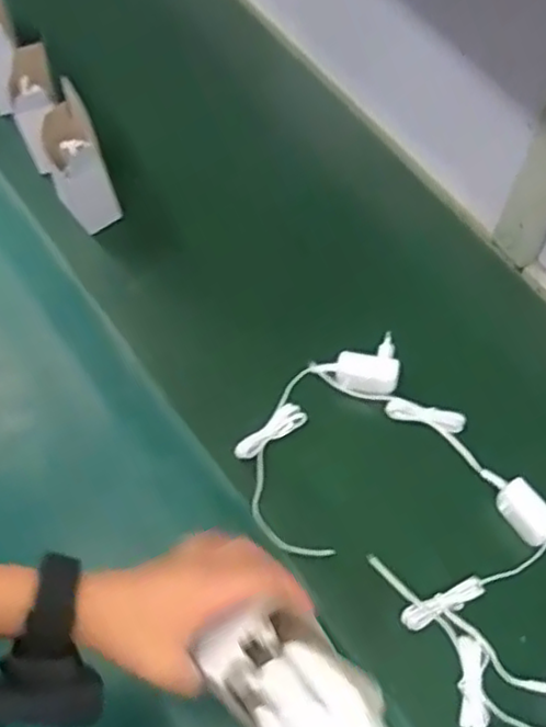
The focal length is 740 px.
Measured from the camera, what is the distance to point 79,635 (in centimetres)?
40.4

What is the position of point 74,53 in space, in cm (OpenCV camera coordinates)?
(-25.9, -40.1, 103.1)

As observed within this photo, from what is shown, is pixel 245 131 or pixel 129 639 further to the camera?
pixel 245 131

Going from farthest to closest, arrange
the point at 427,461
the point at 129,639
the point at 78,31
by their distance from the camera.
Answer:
the point at 78,31, the point at 427,461, the point at 129,639

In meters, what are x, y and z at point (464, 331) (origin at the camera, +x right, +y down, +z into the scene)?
(0.241, -0.037, 0.923)

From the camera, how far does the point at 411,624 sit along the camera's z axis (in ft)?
2.027

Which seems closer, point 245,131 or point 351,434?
point 351,434

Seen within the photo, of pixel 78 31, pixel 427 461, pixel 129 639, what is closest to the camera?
pixel 129 639

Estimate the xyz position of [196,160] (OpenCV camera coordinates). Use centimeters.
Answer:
(-10.3, -27.4, 105.9)

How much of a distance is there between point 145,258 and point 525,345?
0.565 meters

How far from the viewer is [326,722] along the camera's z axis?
35.7 centimetres

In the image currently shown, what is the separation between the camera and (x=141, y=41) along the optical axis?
1.018 meters

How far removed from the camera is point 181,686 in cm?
41.7

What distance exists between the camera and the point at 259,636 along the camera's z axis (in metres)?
0.431

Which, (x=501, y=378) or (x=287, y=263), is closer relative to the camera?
(x=501, y=378)

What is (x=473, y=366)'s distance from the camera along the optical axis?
0.883 meters

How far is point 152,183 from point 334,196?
25.6cm

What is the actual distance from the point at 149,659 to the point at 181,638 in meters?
0.022

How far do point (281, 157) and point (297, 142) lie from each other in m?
0.030

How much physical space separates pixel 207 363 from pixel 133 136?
1.121 feet

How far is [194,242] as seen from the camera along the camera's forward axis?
1114 millimetres

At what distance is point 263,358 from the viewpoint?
1164 millimetres

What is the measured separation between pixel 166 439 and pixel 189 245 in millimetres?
424
